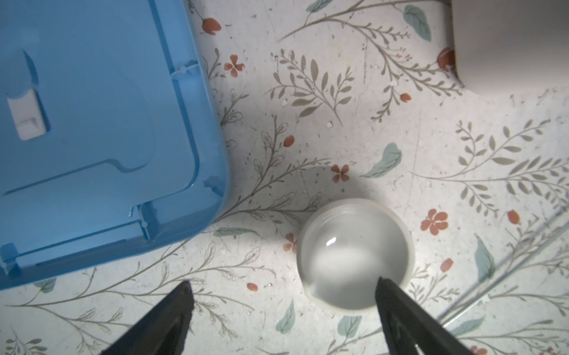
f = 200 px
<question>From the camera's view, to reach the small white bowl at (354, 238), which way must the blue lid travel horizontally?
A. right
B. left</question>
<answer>A</answer>
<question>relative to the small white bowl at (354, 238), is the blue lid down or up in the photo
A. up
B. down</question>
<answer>A</answer>
